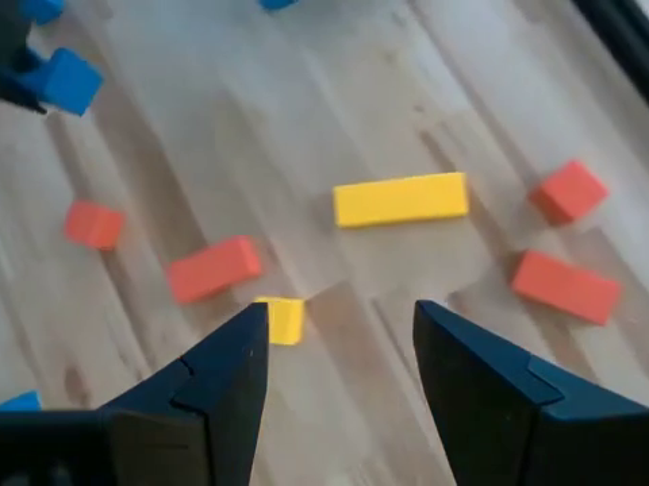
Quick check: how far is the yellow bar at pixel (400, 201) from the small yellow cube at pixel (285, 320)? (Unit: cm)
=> about 11.5 centimeters
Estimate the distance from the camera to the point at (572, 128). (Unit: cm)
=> about 31.3 centimeters
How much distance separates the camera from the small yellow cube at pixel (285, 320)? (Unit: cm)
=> about 29.7 centimeters
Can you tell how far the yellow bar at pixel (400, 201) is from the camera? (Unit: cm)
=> about 31.0 centimeters
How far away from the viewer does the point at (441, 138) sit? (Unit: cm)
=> about 32.5 centimeters
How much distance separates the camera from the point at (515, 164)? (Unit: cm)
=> about 31.6 centimeters
